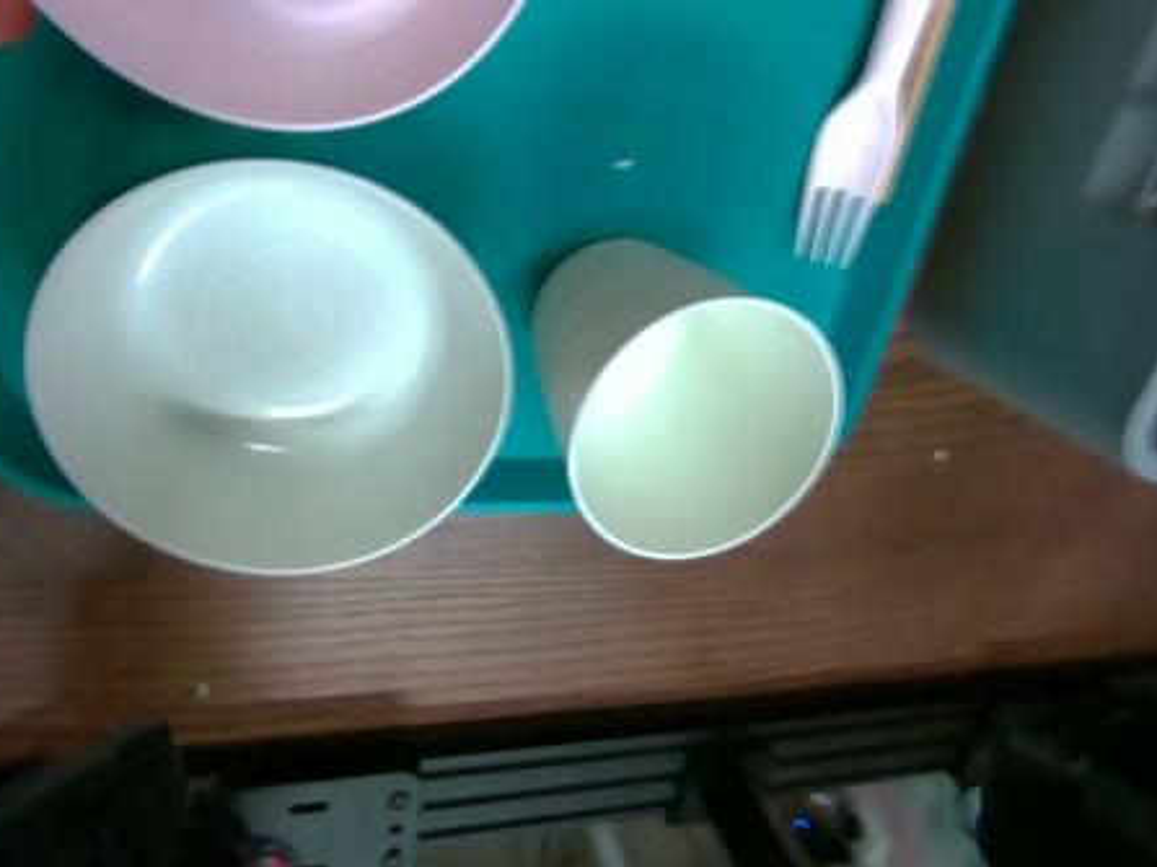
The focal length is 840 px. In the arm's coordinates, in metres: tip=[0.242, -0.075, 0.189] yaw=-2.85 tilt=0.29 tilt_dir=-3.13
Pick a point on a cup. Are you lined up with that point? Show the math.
Cup: at (689, 371)
Going straight down, the gripper lands at: (409, 267)
Gap right in the image ≈ 0.087 m
Gap up in the image ≈ -0.038 m
Image right, in the arm's axes = (cos(yaw), sin(yaw)) = (cos(-2.85), sin(-2.85)) = (-0.958, -0.287)
Image up, in the arm's axes = (-sin(yaw), cos(yaw)) = (0.287, -0.958)
Move = gap right · image right + gap up · image up = 0.087 · (-0.958, -0.287) + (-0.038) · (0.287, -0.958) = (-0.094, 0.011) m
New position = tip + move = (0.242, -0.075) + (-0.094, 0.011) = (0.148, -0.064) m
Length of the move = √((-0.094)² + 0.011²) = 0.095 m
Lined up (within 0.02 m)? 0.095 ≥ 0.02, so no
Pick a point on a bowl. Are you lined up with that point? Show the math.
Bowl: at (267, 371)
Going straight down, the gripper lands at: (409, 267)
Gap right in the image ≈ -0.045 m
Gap up in the image ≈ -0.031 m
Image right, in the arm's axes = (cos(yaw), sin(yaw)) = (cos(-2.85), sin(-2.85)) = (-0.958, -0.287)
Image up, in the arm's axes = (-sin(yaw), cos(yaw)) = (0.287, -0.958)
Move = gap right · image right + gap up · image up = -0.045 · (-0.958, -0.287) + (-0.031) · (0.287, -0.958) = (0.034, 0.043) m
New position = tip + move = (0.242, -0.075) + (0.034, 0.043) = (0.276, -0.032) m
Length of the move = √(0.034² + 0.043²) = 0.055 m
Lined up (within 0.02 m)? 0.055 ≥ 0.02, so no
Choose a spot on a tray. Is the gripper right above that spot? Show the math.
Tray: at (625, 128)
Going straight down, the gripper lands at: (409, 267)
Gap right in the image ≈ 0.068 m
Gap up in the image ≈ 0.036 m
Image right, in the arm's axes = (cos(yaw), sin(yaw)) = (cos(-2.85), sin(-2.85)) = (-0.958, -0.287)
Image up, in the arm's axes = (-sin(yaw), cos(yaw)) = (0.287, -0.958)
Move = gap right · image right + gap up · image up = 0.068 · (-0.958, -0.287) + 0.036 · (0.287, -0.958) = (-0.055, -0.054) m
New position = tip + move = (0.242, -0.075) + (-0.055, -0.054) = (0.187, -0.129) m
Length of the move = √((-0.055)² + (-0.054)²) = 0.077 m
Lined up (within 0.02 m)? 0.077 ≥ 0.02, so no
